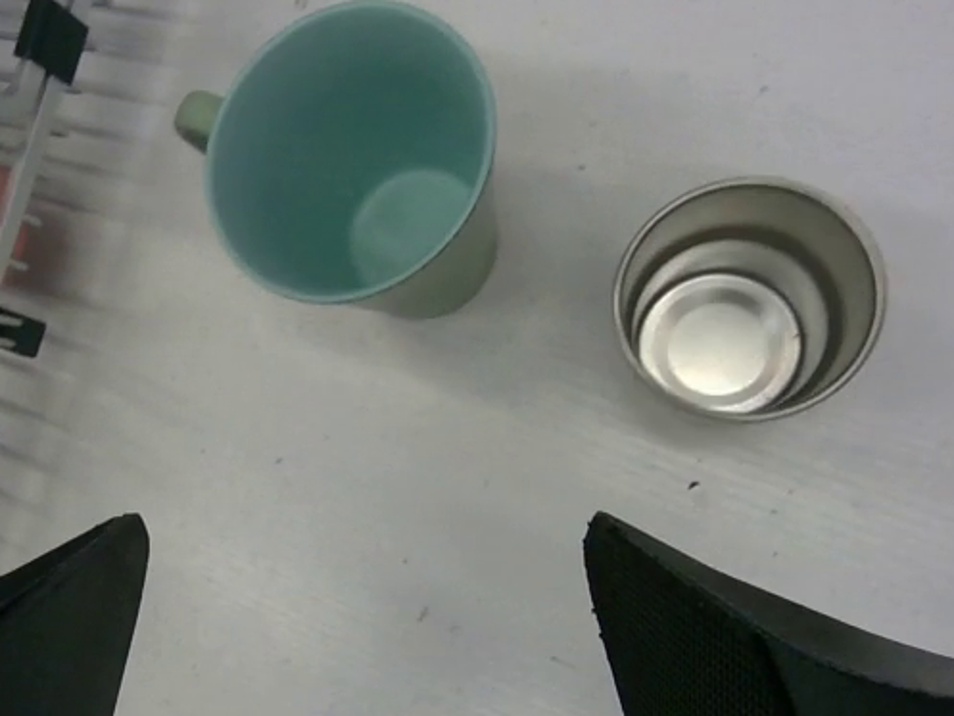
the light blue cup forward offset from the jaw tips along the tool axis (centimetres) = 21
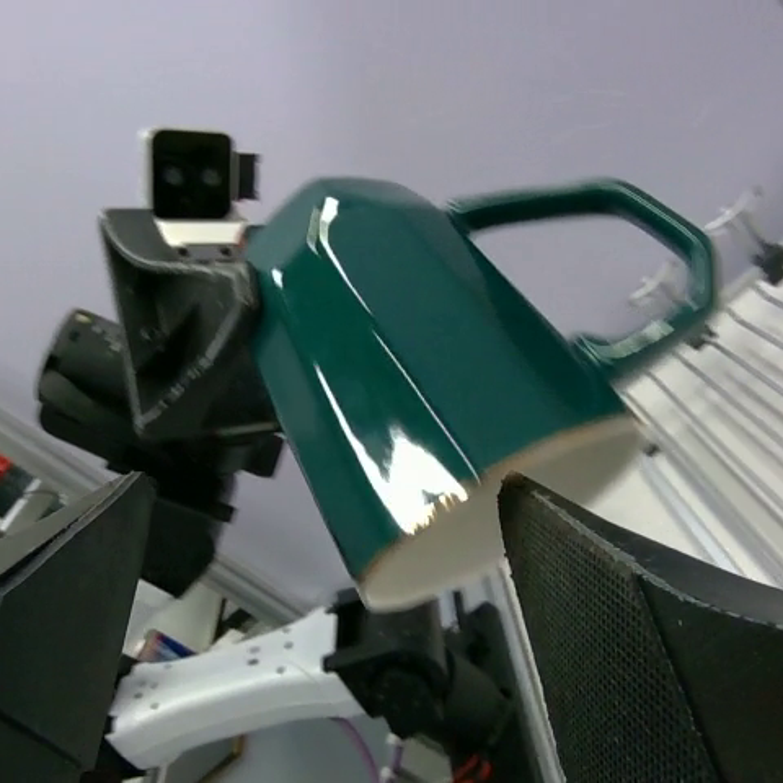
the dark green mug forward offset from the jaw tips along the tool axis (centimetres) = 1
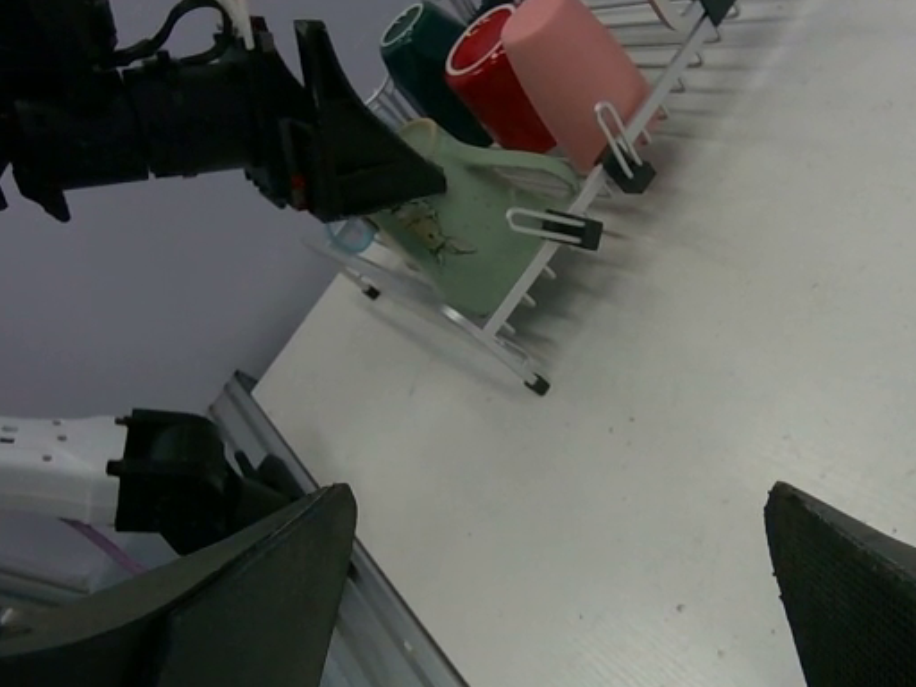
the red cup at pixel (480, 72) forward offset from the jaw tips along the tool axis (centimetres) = 42
